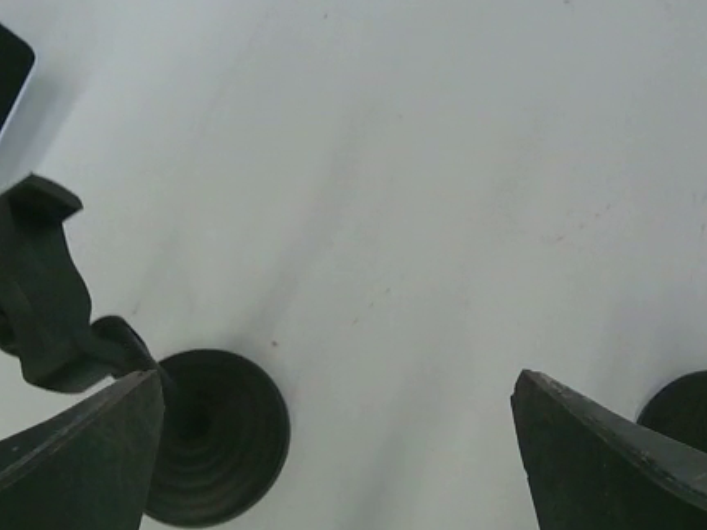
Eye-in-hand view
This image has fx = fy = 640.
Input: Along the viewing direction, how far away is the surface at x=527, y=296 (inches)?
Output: About 17.1 in
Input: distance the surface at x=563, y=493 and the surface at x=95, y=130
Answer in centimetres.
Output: About 52.2 cm
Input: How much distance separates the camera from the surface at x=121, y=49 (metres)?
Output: About 0.593 m
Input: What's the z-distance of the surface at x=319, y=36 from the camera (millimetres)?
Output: About 585 mm
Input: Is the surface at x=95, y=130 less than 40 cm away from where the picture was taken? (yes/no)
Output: No
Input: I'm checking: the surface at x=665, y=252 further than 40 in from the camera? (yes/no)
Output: No
